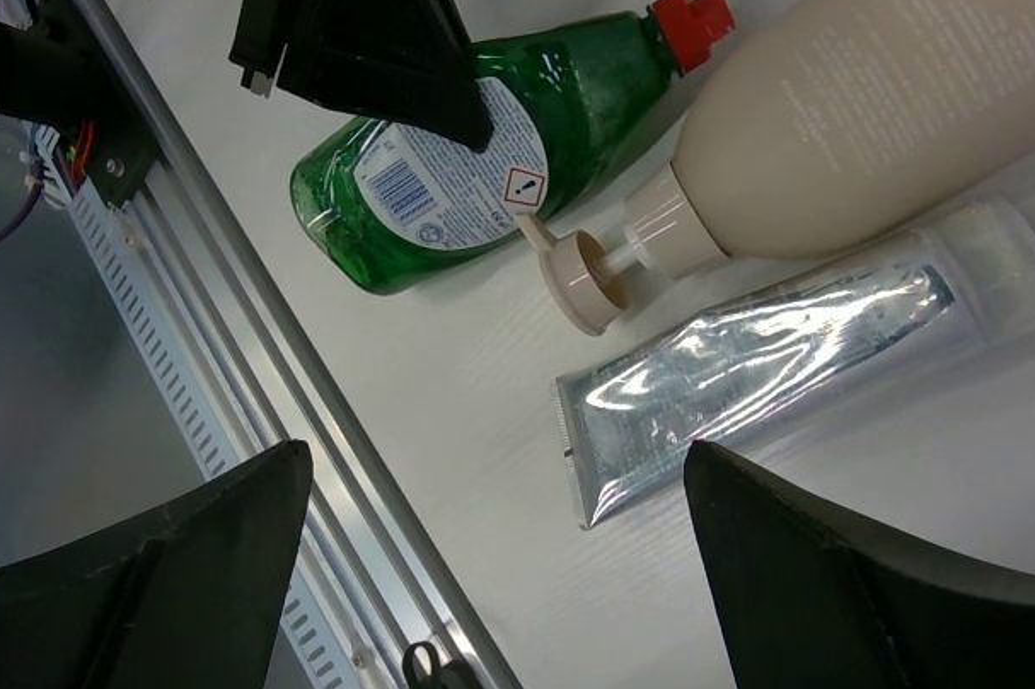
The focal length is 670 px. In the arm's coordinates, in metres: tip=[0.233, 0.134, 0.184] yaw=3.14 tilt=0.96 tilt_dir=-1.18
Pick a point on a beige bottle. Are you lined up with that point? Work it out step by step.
Beige bottle: at (892, 91)
Going straight down, the gripper lands at: (668, 413)
Gap right in the image ≈ 0.081 m
Gap up in the image ≈ 0.107 m
Image right, in the arm's axes = (cos(yaw), sin(yaw)) = (cos(3.14), sin(3.14)) = (-1.000, 0.002)
Image up, in the arm's axes = (-sin(yaw), cos(yaw)) = (-0.002, -1.000)
Move = gap right × image right + gap up × image up = 0.081 × (-1.000, 0.002) + 0.107 × (-0.002, -1.000) = (-0.081, -0.107) m
Target = tip + move = (0.233, 0.134) + (-0.081, -0.107) = (0.152, 0.027) m
Distance to move = √((-0.081)² + (-0.107)²) = 0.134 m
Lined up (within 0.02 m)? 0.134 ≥ 0.02, so no
